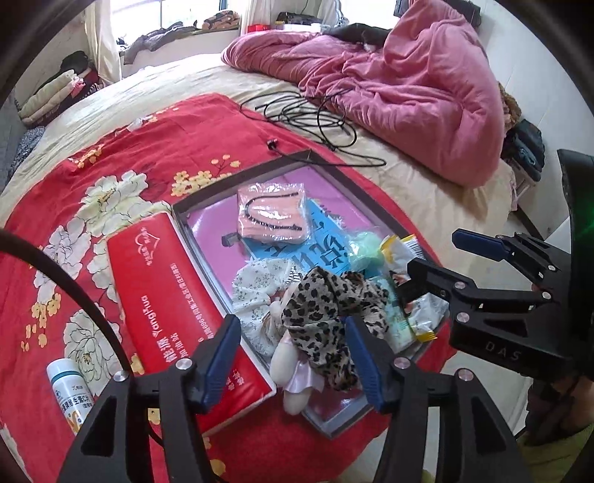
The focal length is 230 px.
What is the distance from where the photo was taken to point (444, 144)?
0.33 meters

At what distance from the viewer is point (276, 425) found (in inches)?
6.63

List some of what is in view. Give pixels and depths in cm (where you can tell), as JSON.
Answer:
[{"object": "cream plush toy", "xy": [290, 367], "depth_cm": 14.5}, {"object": "red floral blanket", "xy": [123, 156], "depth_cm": 33.5}, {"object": "printed label", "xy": [68, 389]}, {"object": "white floral cloth", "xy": [256, 293], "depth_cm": 21.0}]

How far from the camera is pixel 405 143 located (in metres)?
0.40

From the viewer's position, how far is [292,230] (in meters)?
0.26

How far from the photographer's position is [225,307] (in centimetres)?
20.9

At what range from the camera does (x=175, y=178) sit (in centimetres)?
31.9

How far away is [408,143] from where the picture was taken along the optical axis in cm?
39.3

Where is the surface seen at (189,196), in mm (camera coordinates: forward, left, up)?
(258, 133, 80)

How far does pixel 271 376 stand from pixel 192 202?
0.746ft

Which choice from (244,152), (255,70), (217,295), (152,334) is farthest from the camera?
(255,70)

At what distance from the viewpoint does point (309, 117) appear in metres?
0.47

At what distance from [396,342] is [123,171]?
0.51m

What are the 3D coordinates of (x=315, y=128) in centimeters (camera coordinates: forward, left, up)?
(43.3, -4.3, 28.5)

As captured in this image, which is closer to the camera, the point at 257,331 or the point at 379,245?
the point at 257,331

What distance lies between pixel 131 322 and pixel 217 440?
0.432 feet

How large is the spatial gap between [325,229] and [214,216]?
0.14 meters
